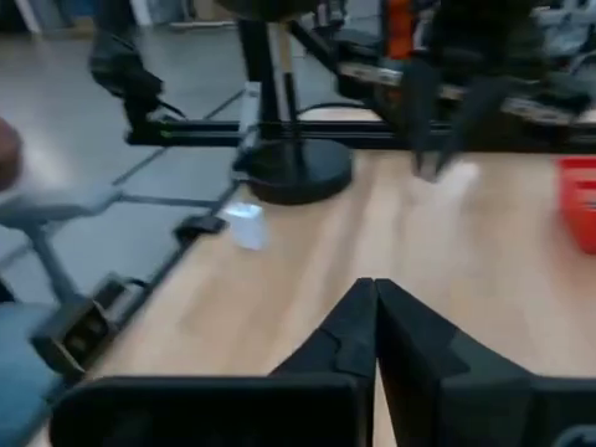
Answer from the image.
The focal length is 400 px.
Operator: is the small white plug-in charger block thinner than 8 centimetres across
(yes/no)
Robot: Yes.
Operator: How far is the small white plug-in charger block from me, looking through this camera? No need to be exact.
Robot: 42 centimetres.
